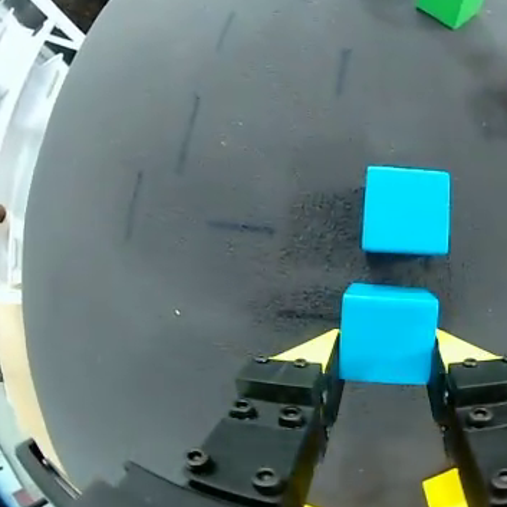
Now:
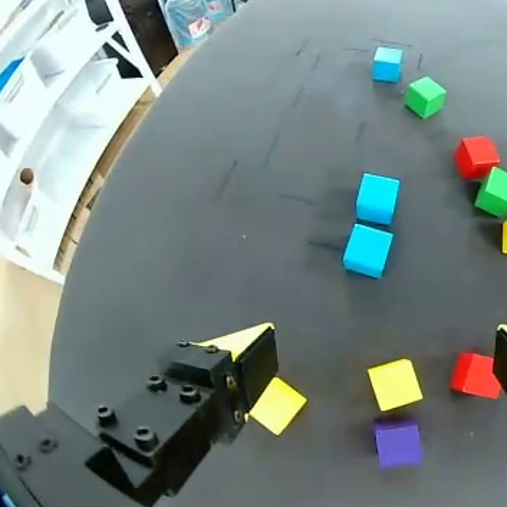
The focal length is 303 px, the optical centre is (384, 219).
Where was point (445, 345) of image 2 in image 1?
out of view
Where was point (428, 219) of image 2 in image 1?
[500, 226]
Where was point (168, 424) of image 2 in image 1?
on the gripper
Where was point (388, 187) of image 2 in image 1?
[428, 187]
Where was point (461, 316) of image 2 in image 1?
out of view
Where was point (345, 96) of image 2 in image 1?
[307, 9]
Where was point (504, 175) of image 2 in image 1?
out of view
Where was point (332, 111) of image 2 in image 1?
[286, 37]
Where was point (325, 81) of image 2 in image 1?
out of view
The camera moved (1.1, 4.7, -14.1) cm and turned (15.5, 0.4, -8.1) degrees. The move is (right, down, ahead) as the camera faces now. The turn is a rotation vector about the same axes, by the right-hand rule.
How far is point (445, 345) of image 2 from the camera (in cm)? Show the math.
Same point in image 1: out of view, so can't triangulate
Depth ≈ 22.7 cm
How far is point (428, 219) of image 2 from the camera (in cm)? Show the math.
Same point in image 1: (500, 226)
Lens distortion: too large to triangulate
Depth ≈ 27.1 cm
